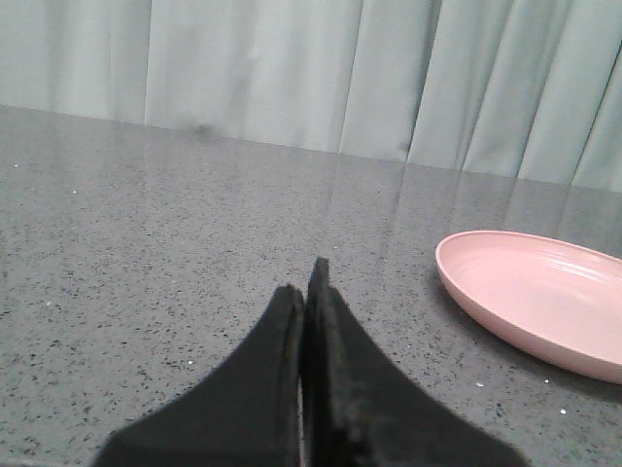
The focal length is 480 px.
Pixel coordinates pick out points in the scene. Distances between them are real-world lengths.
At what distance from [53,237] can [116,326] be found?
0.13 metres

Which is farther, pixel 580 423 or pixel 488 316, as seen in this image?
pixel 488 316

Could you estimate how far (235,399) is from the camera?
6.8cm

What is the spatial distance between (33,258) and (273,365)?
311mm

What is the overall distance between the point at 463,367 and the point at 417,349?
0.090ft

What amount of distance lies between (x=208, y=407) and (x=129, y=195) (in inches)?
17.38

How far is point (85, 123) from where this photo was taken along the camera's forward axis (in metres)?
0.73

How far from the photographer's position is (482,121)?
78.2 centimetres

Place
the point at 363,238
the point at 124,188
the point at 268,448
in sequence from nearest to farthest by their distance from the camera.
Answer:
the point at 268,448
the point at 363,238
the point at 124,188

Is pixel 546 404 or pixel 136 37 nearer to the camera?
pixel 546 404

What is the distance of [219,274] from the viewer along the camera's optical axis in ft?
1.13

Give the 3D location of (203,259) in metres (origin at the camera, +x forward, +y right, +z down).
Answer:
(0.362, -0.082, 0.036)

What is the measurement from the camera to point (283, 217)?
1.551 feet

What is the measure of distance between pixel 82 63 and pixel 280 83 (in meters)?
0.30

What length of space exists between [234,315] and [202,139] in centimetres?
49.8

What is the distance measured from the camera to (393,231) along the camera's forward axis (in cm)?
48.1

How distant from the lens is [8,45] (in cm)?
72.1

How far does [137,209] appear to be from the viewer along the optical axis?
0.44 meters

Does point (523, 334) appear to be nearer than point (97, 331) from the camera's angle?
No

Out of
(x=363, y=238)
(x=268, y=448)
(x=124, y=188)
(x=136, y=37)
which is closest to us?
(x=268, y=448)

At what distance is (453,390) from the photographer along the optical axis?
260mm

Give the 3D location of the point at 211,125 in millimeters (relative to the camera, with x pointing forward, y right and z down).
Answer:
(777, -164, -140)

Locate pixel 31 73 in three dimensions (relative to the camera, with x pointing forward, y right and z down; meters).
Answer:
(0.737, -0.430, -0.212)
